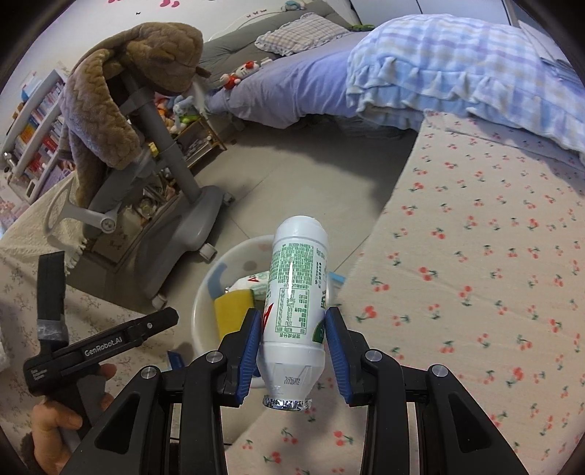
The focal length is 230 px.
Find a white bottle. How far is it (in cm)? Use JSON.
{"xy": [291, 353], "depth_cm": 9.6}
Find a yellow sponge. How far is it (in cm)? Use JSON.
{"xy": [232, 306], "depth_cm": 25.6}
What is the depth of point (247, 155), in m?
1.210
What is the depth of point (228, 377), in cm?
6.9
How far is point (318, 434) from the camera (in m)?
0.141
